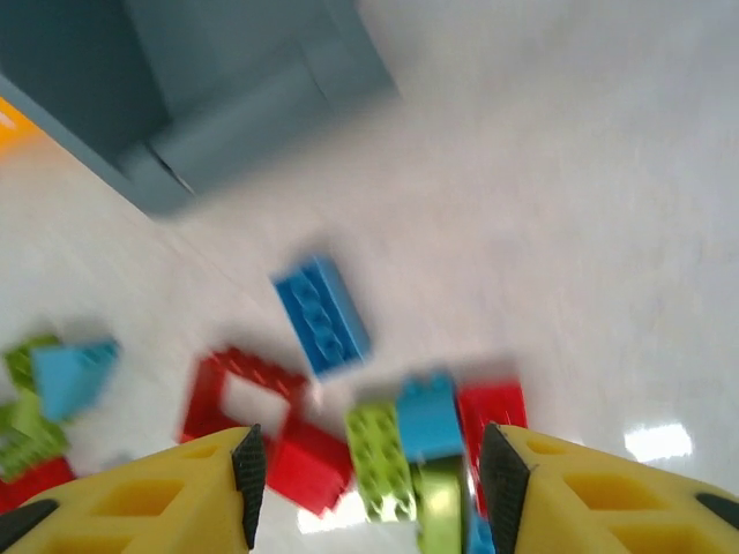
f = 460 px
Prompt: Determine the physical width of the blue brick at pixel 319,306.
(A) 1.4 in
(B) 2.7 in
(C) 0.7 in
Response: A

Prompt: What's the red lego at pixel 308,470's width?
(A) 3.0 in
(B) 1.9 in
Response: B

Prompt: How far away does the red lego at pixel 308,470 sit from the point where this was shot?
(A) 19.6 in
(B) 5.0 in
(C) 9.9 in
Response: C

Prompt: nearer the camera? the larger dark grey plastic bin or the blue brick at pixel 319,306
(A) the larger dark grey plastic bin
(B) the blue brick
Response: B

